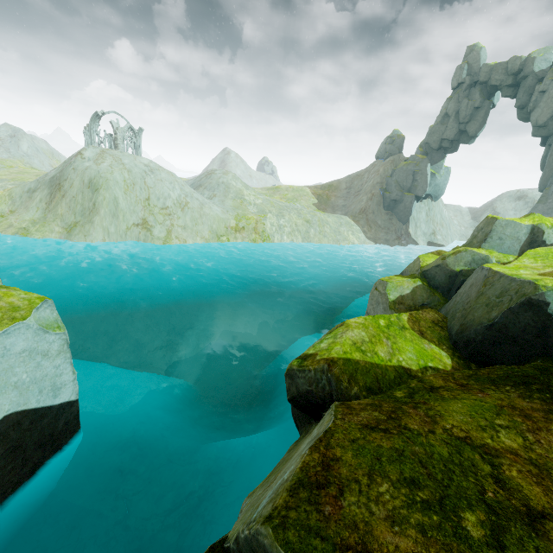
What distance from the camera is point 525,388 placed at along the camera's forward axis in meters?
5.39

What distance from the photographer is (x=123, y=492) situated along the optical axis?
920cm

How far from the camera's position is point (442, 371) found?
294 inches

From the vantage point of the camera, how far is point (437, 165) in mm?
48344

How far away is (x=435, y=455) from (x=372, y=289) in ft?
35.6

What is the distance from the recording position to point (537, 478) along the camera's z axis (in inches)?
141

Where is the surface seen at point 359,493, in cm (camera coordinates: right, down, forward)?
(99, 257, 328)

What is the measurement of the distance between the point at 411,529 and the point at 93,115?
2594 inches

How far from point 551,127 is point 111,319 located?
55389 millimetres

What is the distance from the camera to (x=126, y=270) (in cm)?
2719

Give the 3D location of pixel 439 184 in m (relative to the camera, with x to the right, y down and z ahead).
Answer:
(29.86, -16.87, 50.69)

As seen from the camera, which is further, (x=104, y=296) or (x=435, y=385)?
(x=104, y=296)

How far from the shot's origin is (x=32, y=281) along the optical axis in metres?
23.0

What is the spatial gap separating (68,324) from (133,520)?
725 inches

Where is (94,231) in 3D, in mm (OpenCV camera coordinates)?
(-17946, -4476, 27281)

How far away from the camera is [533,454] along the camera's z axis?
13.1 ft

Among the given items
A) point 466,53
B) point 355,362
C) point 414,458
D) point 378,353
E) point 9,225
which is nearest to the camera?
point 414,458

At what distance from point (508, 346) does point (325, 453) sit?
6974 millimetres

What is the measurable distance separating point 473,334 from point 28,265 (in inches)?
1255

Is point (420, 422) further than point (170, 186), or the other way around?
point (170, 186)

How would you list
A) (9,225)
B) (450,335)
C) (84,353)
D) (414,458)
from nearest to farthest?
(414,458), (450,335), (84,353), (9,225)

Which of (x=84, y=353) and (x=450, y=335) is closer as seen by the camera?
(x=450, y=335)

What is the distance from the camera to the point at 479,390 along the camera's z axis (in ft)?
18.3
